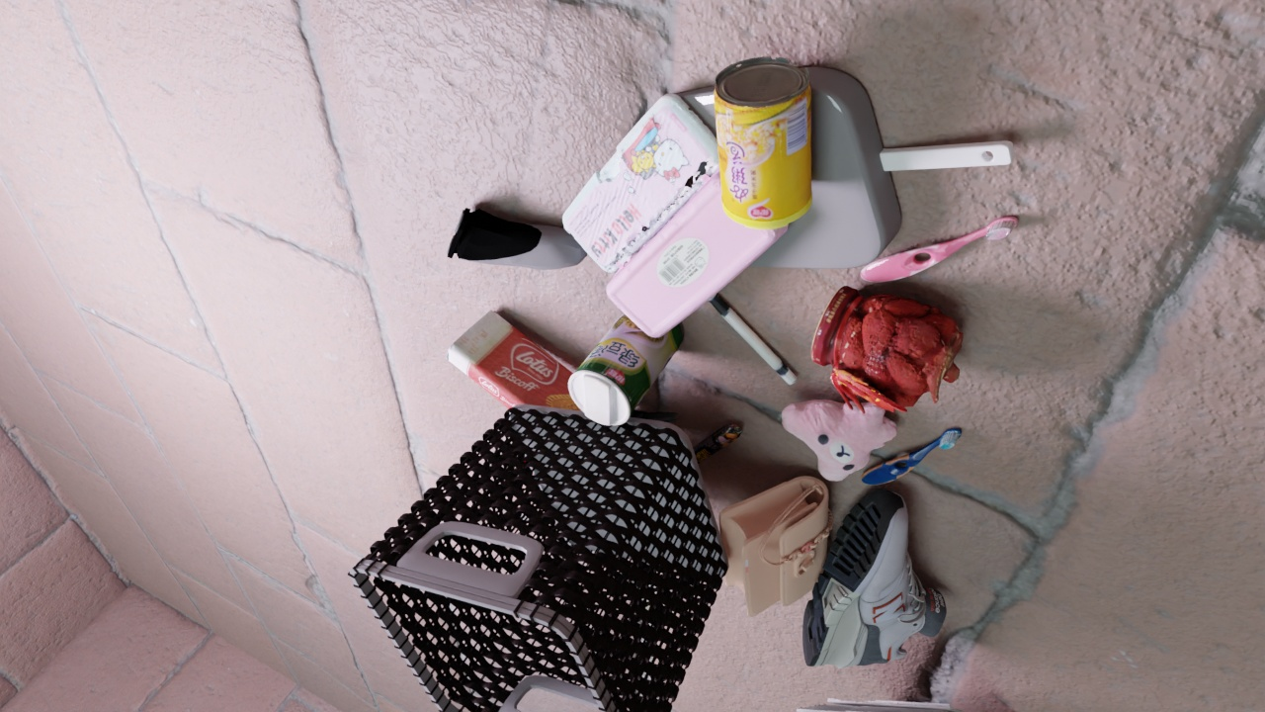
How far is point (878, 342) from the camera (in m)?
0.688
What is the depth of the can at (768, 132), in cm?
64.8
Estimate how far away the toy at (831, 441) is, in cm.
85.2
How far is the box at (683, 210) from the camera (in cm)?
78.5
